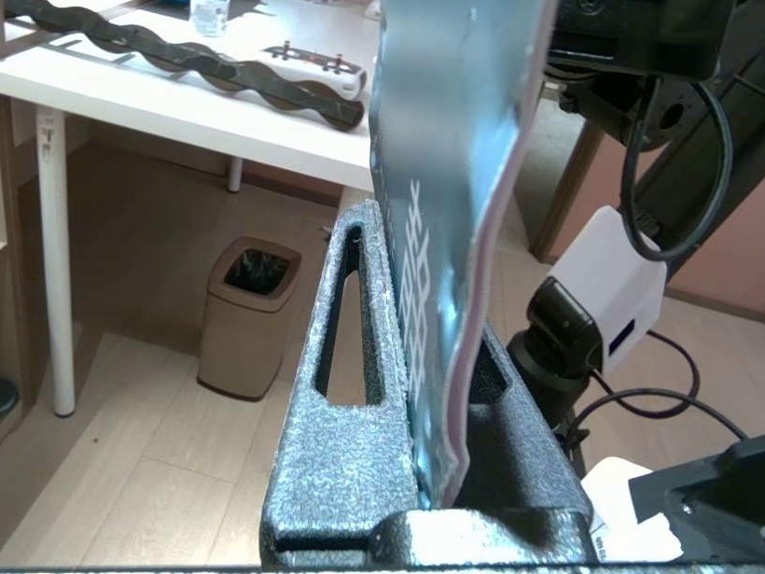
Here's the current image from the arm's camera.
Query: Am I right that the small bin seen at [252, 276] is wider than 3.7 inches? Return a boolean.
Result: true
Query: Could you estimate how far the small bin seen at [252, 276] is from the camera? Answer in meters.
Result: about 1.319 meters
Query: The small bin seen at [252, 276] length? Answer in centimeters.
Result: about 34.6 centimeters
